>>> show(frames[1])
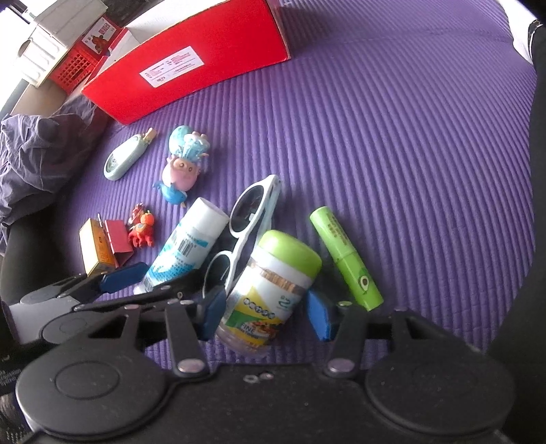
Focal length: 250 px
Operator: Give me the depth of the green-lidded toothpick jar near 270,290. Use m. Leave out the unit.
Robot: 0.143
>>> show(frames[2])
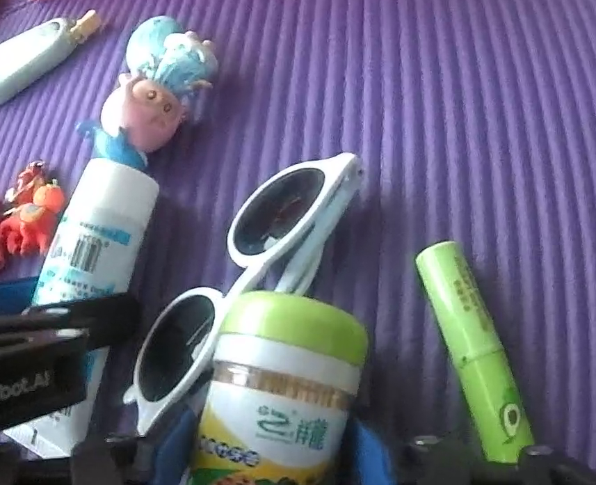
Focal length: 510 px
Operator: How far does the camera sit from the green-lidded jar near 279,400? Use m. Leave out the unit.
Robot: 0.118
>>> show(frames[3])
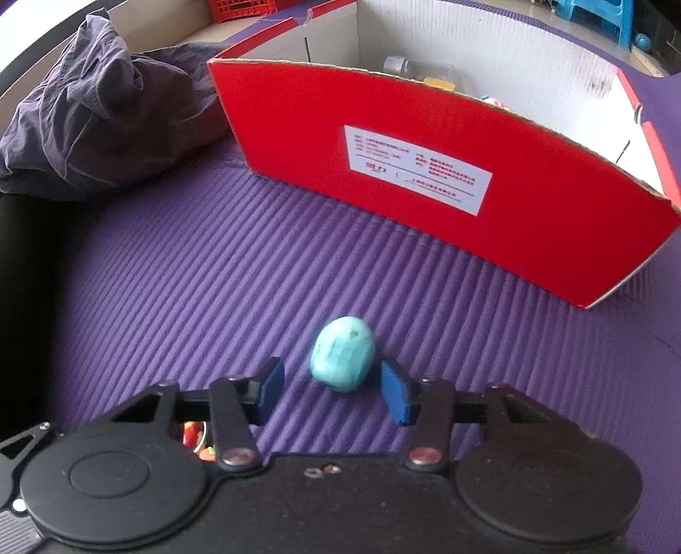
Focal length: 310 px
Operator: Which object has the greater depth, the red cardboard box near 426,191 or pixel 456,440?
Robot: red cardboard box near 426,191
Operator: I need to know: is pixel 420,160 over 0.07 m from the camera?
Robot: yep
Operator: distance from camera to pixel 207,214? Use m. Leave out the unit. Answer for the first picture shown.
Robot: 0.195
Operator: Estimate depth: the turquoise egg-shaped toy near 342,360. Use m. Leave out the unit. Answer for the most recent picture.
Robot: 0.151
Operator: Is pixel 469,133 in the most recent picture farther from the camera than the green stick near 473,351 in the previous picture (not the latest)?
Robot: nope
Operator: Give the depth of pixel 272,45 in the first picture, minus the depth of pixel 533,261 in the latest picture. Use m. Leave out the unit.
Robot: 0.076
